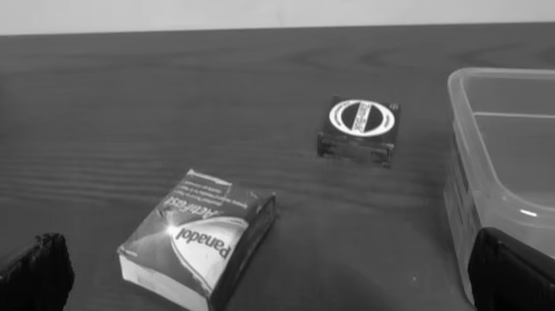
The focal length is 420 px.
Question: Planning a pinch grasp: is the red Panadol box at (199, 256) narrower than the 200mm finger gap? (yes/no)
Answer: Yes.

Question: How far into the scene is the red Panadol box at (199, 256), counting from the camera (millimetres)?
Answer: 250

